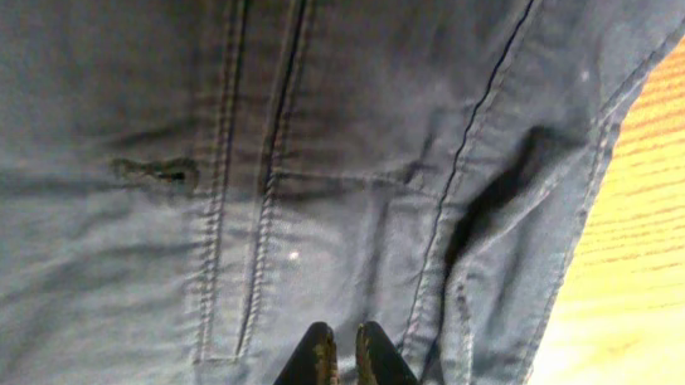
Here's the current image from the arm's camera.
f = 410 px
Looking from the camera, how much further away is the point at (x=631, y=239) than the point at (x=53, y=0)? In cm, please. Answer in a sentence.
The point at (x=631, y=239) is 3.9 centimetres farther back.
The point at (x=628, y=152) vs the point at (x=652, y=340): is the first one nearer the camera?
yes
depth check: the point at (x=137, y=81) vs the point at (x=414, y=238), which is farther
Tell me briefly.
The point at (x=414, y=238), by depth.
